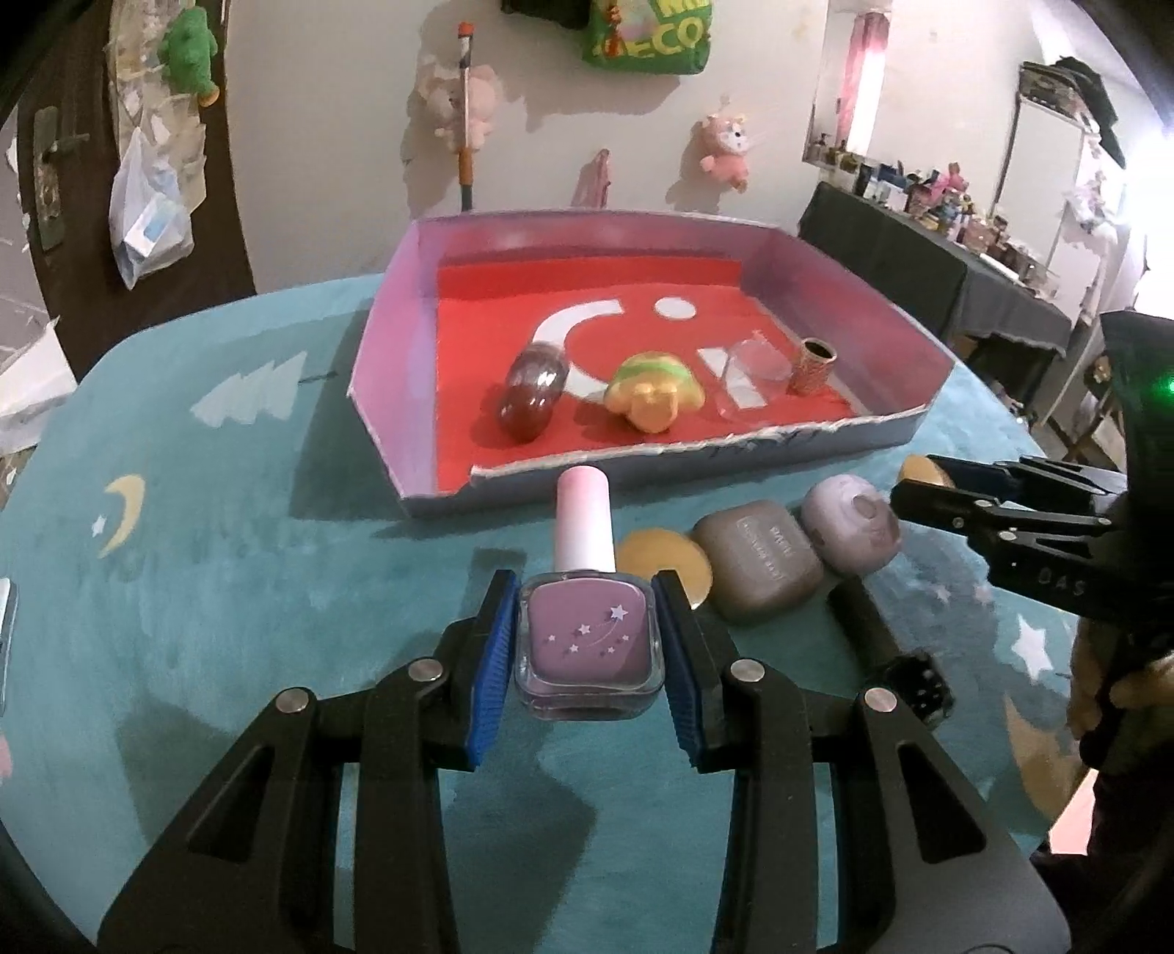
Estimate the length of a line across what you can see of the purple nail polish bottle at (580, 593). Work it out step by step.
True size: about 3.2 cm
Opposite edges: (521, 593), (652, 593)
Size in pixels = 652 - 521 = 131 px
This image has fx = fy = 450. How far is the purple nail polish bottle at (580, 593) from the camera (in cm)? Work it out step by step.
Depth = focal length * true size / size in pixels = 450 * 3.2 / 131 = 11.0 cm
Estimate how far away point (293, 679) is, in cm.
12.8
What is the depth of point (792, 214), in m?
1.268
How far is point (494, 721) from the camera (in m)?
0.078
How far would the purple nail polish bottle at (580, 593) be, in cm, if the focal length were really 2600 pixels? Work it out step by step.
Depth = focal length * true size / size in pixels = 2600 * 3.2 / 131 = 63.5 cm
